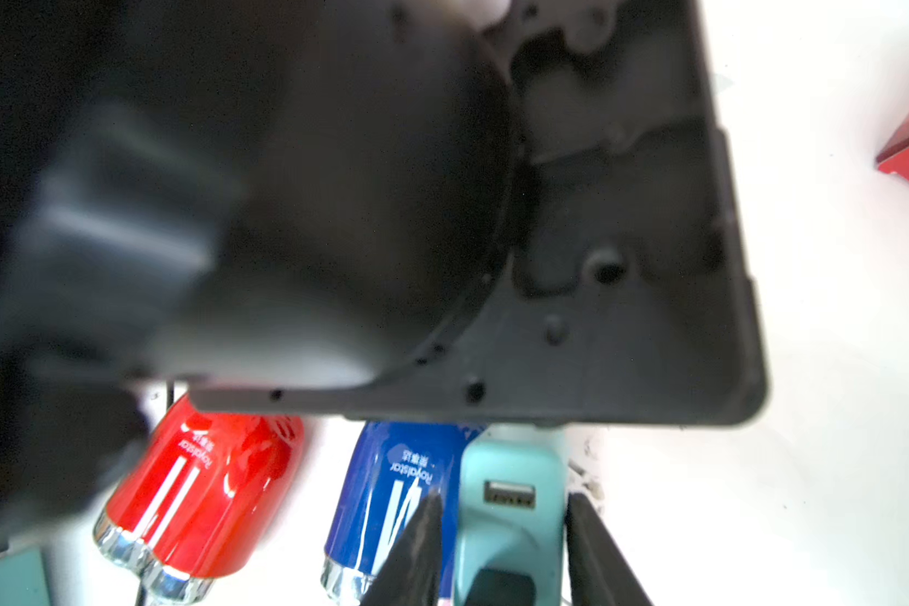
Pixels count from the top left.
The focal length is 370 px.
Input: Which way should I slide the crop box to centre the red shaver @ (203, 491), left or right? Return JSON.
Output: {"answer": "left"}
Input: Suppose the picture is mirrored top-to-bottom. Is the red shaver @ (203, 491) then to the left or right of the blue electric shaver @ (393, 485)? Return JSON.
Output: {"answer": "left"}
